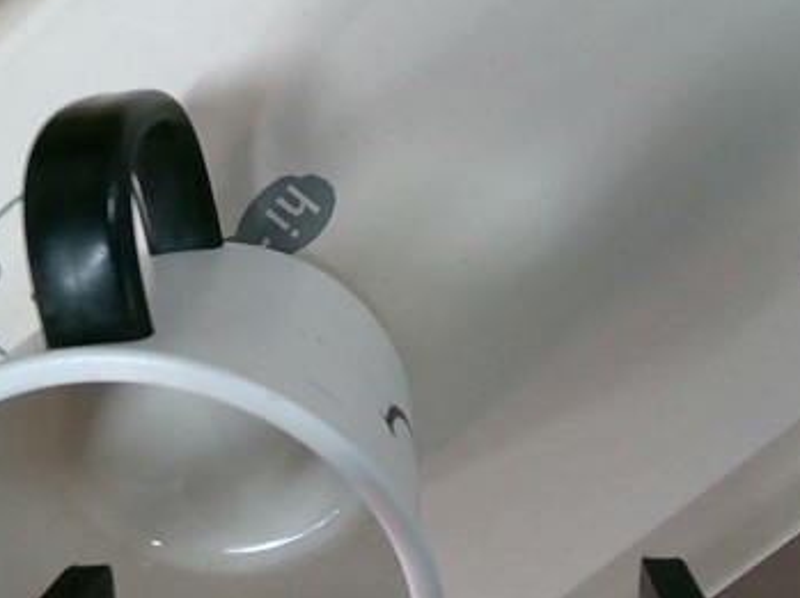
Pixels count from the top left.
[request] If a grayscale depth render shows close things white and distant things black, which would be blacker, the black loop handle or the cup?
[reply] the cup
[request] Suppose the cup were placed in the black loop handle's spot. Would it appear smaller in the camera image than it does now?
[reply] no
